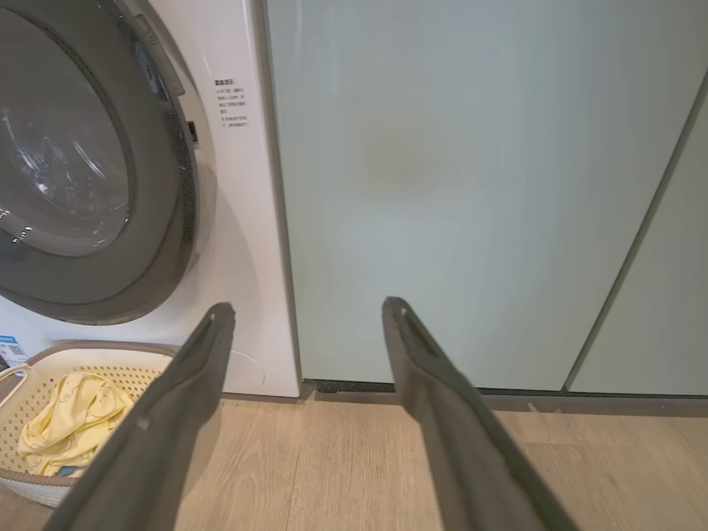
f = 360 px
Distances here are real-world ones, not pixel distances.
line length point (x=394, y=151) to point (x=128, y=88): 0.28 meters
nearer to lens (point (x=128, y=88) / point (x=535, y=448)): Point (x=128, y=88)
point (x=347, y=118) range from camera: 0.38 meters
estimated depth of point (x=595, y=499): 0.55 meters
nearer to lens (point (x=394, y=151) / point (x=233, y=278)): Point (x=394, y=151)
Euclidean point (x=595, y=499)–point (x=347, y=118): 0.64 meters
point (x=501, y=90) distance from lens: 0.37 meters
